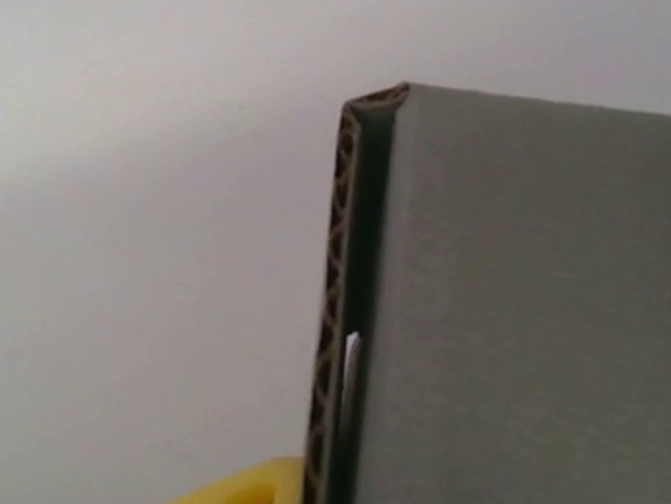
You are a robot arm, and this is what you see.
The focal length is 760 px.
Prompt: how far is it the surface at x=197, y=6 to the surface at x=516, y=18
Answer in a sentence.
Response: Measured point to point, the surface at x=197, y=6 and the surface at x=516, y=18 are 0.097 m apart.

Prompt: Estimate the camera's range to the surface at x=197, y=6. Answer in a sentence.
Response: In camera coordinates, the surface at x=197, y=6 has a depth of 0.223 m.

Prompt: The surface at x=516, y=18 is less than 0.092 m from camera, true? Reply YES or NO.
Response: NO.

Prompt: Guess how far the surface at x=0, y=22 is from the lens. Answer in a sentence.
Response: The z-distance from the camera to the surface at x=0, y=22 is 0.215 m.

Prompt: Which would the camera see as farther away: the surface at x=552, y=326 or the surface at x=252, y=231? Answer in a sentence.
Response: Of the surface at x=552, y=326 and the surface at x=252, y=231, the more distant from the viewpoint is the surface at x=252, y=231.

